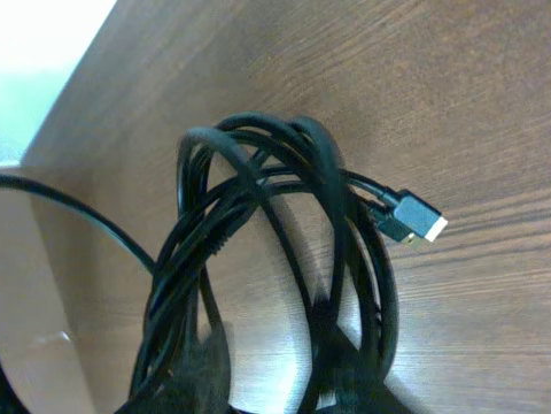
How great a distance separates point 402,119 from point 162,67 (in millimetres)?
312

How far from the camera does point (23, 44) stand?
518mm

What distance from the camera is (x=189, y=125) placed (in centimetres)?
43.7

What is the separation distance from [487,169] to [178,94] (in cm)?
34.2

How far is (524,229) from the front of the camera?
0.763ft

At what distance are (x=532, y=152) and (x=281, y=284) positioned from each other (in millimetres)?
246

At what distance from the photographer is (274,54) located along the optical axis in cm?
33.8

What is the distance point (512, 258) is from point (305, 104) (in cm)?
19.7

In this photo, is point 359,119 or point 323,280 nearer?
point 359,119

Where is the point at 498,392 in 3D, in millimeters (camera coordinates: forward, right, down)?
(260, 159, 132)

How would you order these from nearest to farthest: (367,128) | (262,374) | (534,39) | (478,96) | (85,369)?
1. (534,39)
2. (478,96)
3. (367,128)
4. (262,374)
5. (85,369)

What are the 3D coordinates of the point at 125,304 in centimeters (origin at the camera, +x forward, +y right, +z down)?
(63.9, -25.6, 16.6)

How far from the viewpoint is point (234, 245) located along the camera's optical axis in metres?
0.422

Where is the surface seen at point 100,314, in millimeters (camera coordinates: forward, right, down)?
(721, -338, 207)

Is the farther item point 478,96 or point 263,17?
point 263,17

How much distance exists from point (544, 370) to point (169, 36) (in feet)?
1.546

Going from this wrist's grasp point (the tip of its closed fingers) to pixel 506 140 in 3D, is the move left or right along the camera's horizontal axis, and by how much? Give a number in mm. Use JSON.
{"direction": "right", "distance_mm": 144}

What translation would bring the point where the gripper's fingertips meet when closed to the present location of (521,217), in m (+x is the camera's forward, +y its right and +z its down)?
(0.137, 0.155, -0.028)

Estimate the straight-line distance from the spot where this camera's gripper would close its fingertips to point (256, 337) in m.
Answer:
0.349

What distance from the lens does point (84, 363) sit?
842 millimetres

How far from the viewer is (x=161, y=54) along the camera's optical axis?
1.480ft

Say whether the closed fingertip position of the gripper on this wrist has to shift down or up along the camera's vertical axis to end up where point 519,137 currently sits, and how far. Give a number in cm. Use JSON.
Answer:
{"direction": "up", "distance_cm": 7.8}

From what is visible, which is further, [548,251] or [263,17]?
[263,17]

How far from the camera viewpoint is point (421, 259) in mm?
280

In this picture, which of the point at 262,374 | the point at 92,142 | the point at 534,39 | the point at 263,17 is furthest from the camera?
the point at 92,142

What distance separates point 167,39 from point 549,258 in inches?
16.98

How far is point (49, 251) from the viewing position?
86.2 cm
